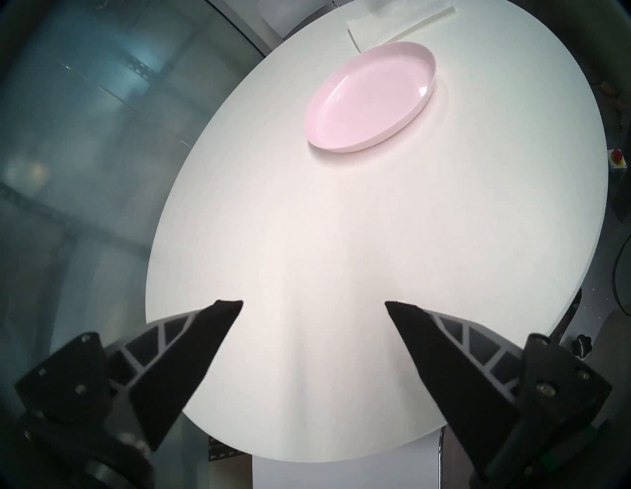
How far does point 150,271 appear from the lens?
548 mm

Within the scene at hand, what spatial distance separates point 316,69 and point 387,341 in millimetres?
476

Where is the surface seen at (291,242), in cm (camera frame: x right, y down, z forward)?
(-2.7, -0.1, 28.5)

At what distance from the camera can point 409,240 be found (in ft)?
0.66

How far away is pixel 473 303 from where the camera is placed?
0.511 ft

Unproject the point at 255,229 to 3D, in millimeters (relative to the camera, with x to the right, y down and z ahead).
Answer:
(-84, -20, 342)

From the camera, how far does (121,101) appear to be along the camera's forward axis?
718 millimetres

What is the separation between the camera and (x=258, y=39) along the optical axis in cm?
162.3

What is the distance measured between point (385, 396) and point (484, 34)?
1.334 ft

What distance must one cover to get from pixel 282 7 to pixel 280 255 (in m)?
1.93

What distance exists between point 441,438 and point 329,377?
9.6 centimetres

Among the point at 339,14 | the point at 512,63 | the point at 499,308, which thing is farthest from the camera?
the point at 339,14

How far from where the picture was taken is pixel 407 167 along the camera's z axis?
0.23 meters

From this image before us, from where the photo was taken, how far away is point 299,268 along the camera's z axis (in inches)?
10.35

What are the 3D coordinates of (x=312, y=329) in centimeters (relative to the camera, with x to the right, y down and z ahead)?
(-0.1, 8.2, 22.5)

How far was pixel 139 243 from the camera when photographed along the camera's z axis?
704 mm

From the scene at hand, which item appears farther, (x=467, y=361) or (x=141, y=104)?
(x=141, y=104)

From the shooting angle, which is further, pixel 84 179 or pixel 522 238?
pixel 84 179

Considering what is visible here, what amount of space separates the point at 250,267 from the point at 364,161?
0.20 meters

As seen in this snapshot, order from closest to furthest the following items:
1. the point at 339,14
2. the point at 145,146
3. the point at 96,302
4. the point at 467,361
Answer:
the point at 467,361 → the point at 339,14 → the point at 96,302 → the point at 145,146

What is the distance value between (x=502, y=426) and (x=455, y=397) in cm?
1.9

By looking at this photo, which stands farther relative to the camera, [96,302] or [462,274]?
[96,302]

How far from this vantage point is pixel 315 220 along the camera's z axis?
0.902 ft
